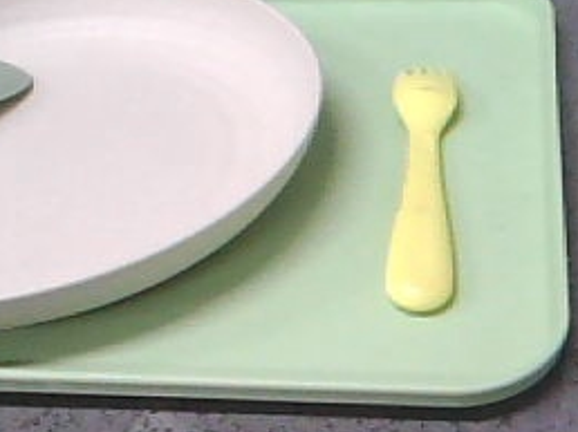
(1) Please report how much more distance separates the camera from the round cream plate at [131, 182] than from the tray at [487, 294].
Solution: 3 in
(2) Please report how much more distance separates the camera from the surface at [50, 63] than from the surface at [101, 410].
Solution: 6 in
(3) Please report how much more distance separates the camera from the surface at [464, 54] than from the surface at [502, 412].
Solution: 6 in
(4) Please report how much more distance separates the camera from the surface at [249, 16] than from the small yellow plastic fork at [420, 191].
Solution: 3 in
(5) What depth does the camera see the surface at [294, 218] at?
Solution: 16 in
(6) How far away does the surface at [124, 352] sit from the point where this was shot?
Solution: 14 in
